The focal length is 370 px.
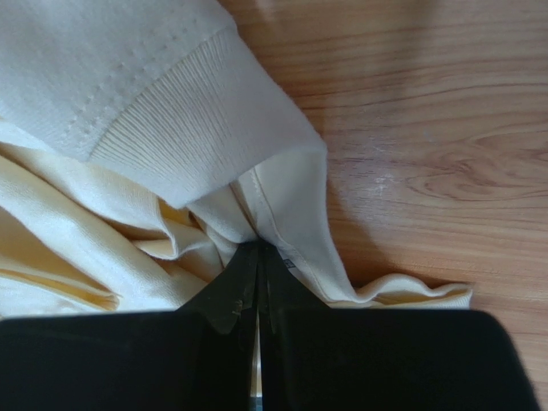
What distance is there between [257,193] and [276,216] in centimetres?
1.1

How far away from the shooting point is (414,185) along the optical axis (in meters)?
0.108

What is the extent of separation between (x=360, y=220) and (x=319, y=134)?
0.041 meters

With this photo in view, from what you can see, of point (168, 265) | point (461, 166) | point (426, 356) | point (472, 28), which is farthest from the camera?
point (168, 265)

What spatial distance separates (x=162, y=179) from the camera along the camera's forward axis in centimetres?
9.2

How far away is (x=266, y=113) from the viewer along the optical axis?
0.277 ft

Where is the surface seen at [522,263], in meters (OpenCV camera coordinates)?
(0.088, 0.021, 0.134)

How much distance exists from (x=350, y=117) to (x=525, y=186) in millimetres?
53

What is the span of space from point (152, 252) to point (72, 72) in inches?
2.80

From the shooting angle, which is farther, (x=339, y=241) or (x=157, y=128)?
(x=339, y=241)

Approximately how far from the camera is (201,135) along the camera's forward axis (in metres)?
0.084

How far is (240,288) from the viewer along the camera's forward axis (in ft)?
0.307

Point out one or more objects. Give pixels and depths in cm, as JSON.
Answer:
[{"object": "cream shirt", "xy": [28, 197], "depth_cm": 11.3}]

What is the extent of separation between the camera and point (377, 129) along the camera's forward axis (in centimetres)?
9.3

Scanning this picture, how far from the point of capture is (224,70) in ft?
0.254

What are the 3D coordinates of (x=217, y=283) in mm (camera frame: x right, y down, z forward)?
(-15, 21, 98)

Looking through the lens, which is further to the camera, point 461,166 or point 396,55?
point 461,166

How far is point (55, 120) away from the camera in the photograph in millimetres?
81
